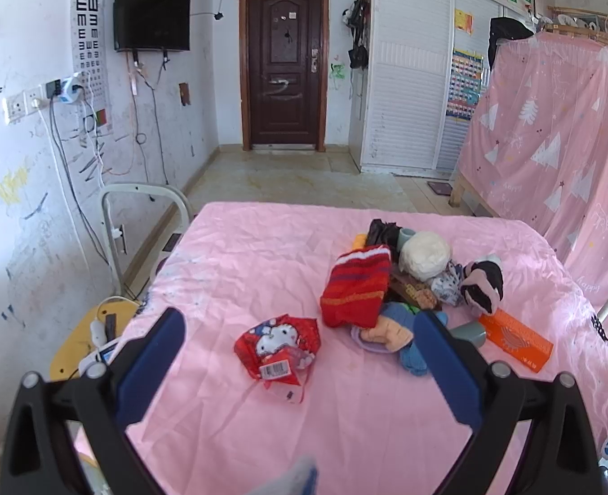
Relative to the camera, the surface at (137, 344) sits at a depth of 8 centimeters.
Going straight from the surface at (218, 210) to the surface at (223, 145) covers 283 centimeters.
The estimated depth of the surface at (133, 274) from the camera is 128 centimeters.
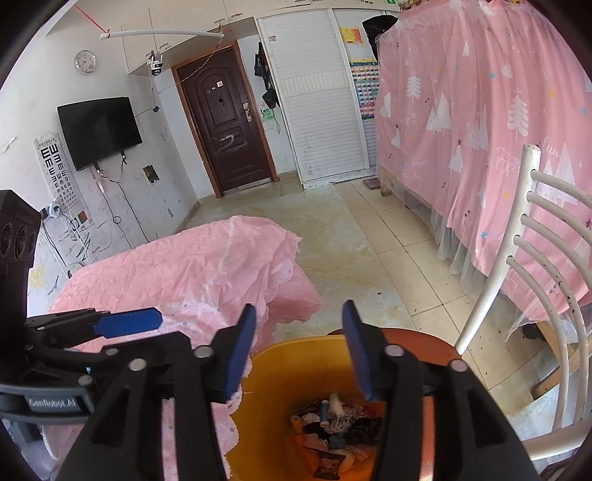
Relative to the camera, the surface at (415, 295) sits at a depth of 103 centimeters.
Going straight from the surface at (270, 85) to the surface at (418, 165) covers 169 centimeters.
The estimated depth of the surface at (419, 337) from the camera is 45 centimeters.
